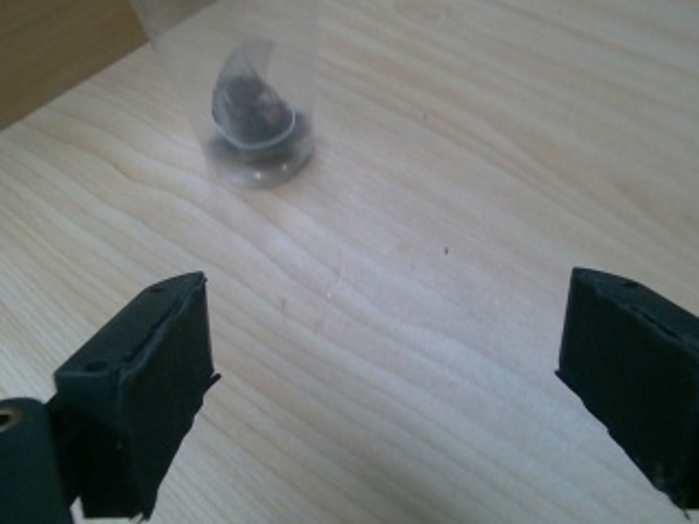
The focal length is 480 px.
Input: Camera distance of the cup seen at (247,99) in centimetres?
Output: 17.9cm.
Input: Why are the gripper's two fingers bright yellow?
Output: They aren't yellow; they're dark, nearly black.
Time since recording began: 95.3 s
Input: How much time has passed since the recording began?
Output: 95.3 seconds
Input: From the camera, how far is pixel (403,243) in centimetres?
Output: 19.2cm.
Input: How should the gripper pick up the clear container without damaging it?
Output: Grip it gently around its sides and keep it level so that whatever is inside stays put.
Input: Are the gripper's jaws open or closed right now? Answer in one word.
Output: Open
